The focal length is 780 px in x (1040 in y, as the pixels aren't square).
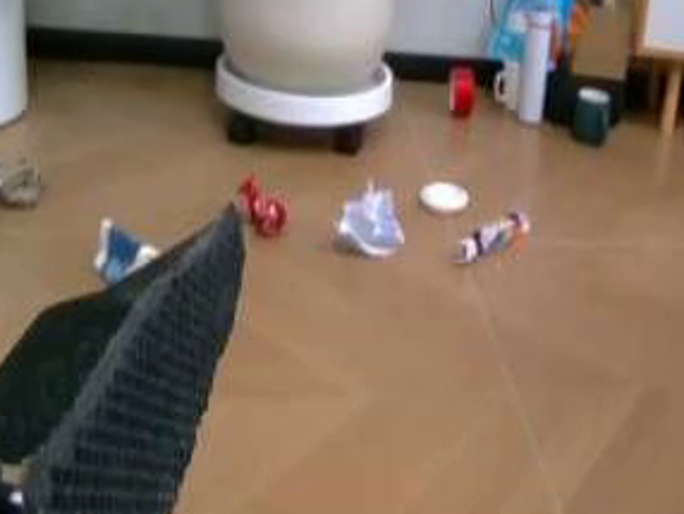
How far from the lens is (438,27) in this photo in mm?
2119

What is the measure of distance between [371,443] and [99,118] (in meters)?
1.076

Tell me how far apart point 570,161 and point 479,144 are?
0.218 metres

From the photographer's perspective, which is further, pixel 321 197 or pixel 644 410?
pixel 321 197

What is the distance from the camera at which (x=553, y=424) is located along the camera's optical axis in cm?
99.7

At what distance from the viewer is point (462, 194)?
1522 mm

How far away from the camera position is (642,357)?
1.120 meters

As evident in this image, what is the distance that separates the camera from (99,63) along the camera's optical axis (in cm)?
210.0

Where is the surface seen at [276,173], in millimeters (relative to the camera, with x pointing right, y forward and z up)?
(-123, 1612, 129)

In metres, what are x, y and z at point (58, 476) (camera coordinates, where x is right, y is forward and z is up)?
(-0.023, 0.071, -0.014)

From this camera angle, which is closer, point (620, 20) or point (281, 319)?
point (281, 319)

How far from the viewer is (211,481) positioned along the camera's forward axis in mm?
915

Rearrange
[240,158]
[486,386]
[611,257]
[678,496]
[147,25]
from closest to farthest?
[678,496], [486,386], [611,257], [240,158], [147,25]

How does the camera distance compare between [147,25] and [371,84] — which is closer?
[371,84]

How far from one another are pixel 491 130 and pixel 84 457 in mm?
1866

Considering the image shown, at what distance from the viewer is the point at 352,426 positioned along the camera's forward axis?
0.995 meters

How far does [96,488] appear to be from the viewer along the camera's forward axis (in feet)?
0.250

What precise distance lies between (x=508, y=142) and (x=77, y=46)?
3.641ft

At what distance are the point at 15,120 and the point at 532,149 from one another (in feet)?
3.687

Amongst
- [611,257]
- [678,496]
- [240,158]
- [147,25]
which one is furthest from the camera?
[147,25]

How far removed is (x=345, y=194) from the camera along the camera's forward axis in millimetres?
1545

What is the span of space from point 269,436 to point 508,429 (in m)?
0.303

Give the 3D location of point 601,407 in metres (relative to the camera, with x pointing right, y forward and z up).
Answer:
(0.362, 1.029, -0.158)
